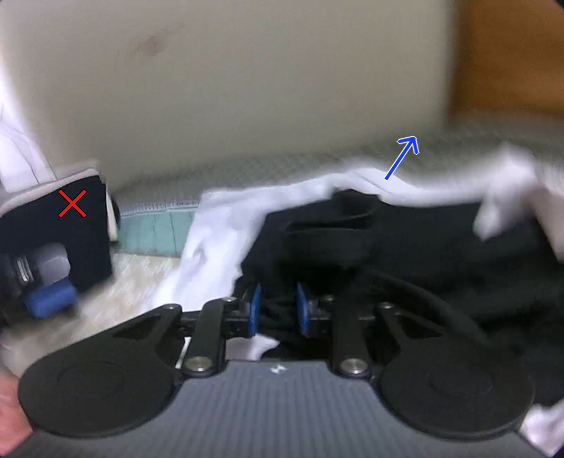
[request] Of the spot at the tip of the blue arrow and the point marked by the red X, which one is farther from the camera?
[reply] The point marked by the red X.
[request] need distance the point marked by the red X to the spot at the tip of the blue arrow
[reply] 42.6cm.
